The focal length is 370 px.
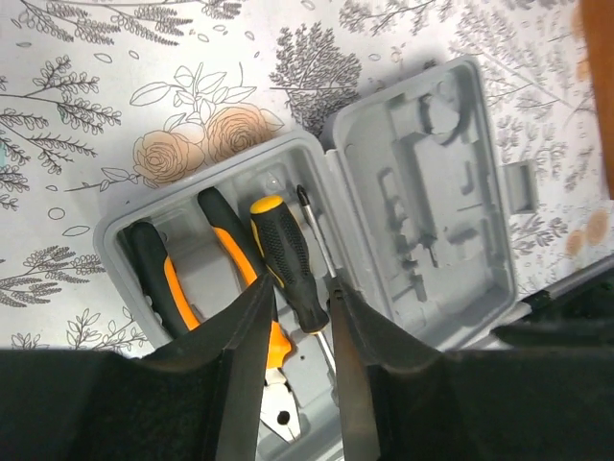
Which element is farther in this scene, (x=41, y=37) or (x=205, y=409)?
(x=41, y=37)

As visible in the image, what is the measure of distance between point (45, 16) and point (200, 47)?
64 mm

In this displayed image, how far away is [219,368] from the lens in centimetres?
6.1

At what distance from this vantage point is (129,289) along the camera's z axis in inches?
6.76

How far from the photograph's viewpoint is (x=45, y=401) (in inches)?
1.22

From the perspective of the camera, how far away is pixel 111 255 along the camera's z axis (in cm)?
16.6

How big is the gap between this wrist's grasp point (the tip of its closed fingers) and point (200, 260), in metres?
0.065

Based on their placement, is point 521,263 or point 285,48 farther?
point 521,263

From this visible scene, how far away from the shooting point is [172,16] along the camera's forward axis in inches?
7.00

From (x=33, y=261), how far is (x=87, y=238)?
0.081 ft

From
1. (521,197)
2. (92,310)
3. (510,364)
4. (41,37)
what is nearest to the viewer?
(510,364)

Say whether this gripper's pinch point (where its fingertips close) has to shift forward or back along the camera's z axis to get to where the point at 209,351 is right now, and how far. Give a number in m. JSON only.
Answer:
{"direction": "back", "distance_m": 0.074}

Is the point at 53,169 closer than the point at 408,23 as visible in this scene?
Yes

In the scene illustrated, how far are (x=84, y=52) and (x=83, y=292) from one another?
112 millimetres

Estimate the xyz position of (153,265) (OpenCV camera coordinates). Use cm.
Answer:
(-7.3, 1.4, 17.3)

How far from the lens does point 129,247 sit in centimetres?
17.2

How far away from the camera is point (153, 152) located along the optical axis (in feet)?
0.608

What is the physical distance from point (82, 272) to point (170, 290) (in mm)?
46

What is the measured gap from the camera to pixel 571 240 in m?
0.372

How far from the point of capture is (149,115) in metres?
0.181

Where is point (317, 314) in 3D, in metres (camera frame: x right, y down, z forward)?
(0.005, 0.045, 0.214)

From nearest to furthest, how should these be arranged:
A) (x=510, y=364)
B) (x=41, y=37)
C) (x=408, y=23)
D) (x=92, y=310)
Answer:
(x=510, y=364) < (x=41, y=37) < (x=92, y=310) < (x=408, y=23)

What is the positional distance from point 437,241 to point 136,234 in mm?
199

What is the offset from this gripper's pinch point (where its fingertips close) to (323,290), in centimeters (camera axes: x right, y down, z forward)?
(1.2, 1.4, 7.1)

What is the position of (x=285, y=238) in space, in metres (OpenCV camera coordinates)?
(-0.012, 0.002, 0.192)

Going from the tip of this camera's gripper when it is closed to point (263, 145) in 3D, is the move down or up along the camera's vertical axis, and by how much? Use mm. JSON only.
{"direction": "up", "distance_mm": 63}

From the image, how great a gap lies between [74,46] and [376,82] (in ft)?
0.538
